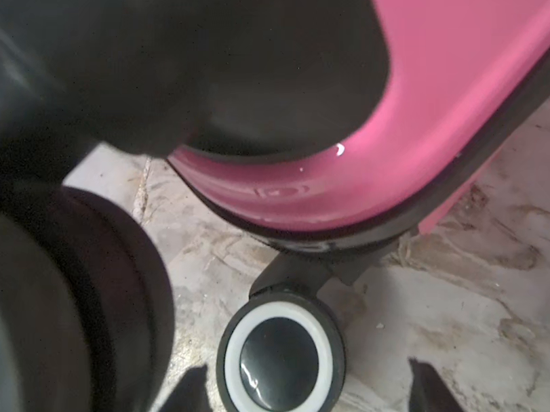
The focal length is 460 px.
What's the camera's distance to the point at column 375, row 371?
Somewhere near 23.5 centimetres.

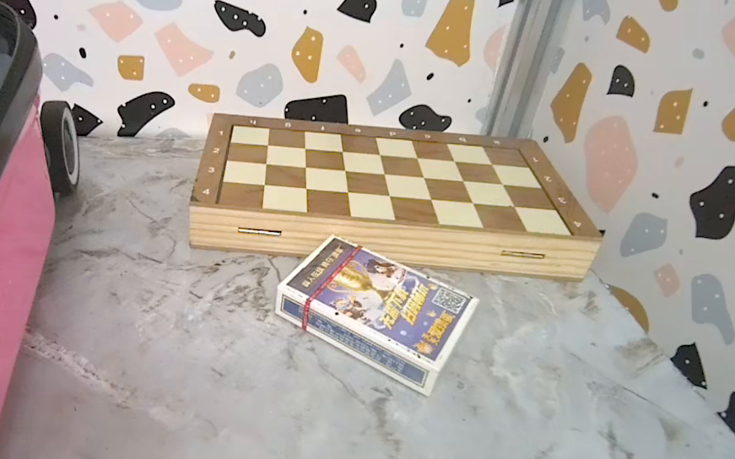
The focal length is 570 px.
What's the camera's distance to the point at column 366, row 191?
Somewhere near 35.7 centimetres.

